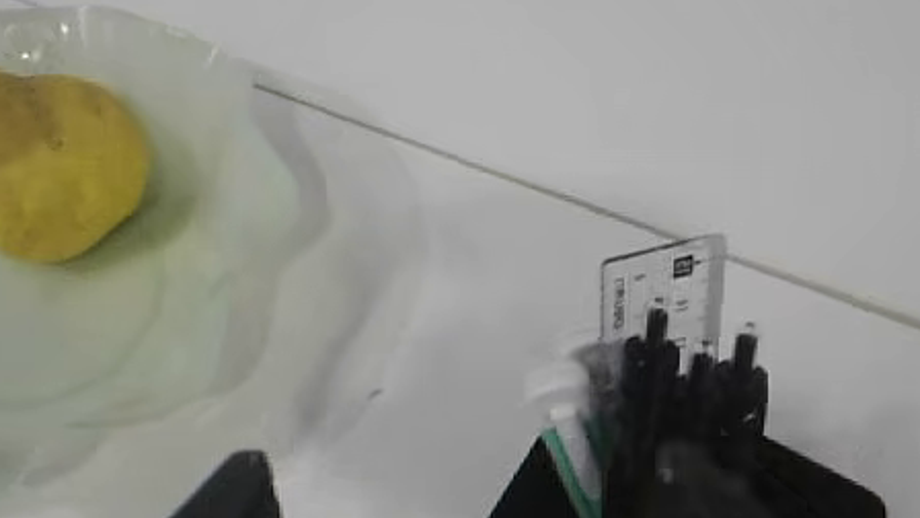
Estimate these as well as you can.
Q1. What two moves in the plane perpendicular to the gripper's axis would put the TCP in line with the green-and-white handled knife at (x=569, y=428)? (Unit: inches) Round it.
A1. 1 in to the right and 2 in down

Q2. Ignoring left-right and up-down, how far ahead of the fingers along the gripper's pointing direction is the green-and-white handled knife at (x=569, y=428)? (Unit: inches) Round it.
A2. About 3 in

